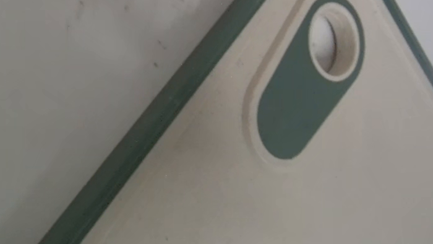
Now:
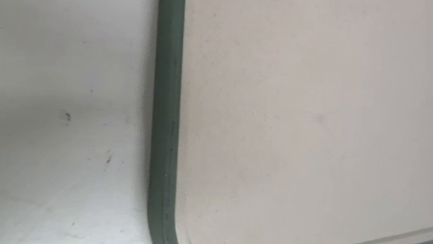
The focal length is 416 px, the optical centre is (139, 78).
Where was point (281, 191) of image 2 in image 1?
out of view
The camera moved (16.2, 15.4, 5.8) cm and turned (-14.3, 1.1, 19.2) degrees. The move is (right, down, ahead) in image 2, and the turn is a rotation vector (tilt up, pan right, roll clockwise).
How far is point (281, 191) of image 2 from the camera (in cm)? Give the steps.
Match in image 1: out of view, so can't triangulate
Depth ≈ 17.4 cm
